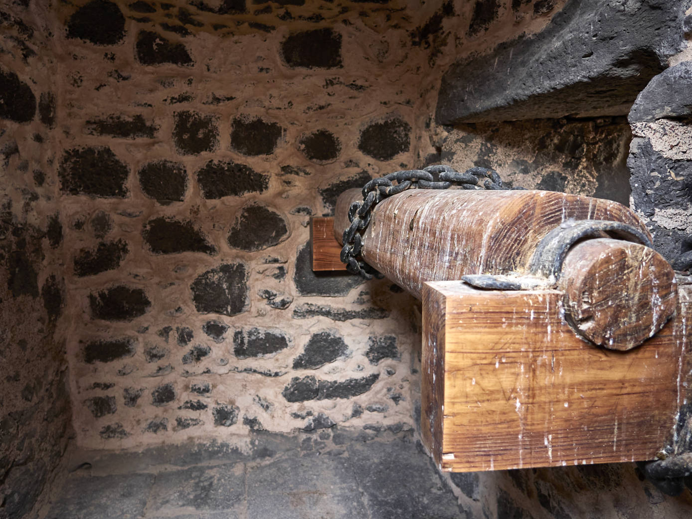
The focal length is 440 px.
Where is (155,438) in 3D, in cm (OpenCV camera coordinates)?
(-86, 80, 201)

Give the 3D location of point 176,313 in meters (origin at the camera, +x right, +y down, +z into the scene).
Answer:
(-0.76, 0.24, 1.96)

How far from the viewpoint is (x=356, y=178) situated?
2.02m

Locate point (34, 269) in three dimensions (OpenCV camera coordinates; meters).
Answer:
(-1.17, 0.04, 1.62)

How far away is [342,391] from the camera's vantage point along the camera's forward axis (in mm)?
2135

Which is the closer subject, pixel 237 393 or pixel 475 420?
pixel 475 420

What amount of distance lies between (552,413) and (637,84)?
78 centimetres

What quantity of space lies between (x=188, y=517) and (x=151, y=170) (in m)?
1.37

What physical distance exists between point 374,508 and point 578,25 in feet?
5.72

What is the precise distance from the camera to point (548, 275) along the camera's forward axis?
506 millimetres

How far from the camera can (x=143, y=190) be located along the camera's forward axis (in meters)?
1.85

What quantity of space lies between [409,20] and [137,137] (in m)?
1.29

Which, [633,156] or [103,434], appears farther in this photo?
[103,434]

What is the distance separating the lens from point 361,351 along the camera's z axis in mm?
2128

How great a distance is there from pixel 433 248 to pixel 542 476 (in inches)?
36.3

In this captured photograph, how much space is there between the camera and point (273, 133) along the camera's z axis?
6.28ft

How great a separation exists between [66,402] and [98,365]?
187 millimetres

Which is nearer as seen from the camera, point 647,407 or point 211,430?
point 647,407

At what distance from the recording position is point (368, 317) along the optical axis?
6.92 feet

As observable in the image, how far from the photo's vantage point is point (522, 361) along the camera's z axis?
0.49 meters

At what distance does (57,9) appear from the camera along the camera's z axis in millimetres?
1645

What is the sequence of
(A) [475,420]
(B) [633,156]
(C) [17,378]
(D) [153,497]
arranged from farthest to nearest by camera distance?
1. (D) [153,497]
2. (C) [17,378]
3. (B) [633,156]
4. (A) [475,420]

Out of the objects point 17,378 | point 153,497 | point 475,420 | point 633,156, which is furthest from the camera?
point 153,497
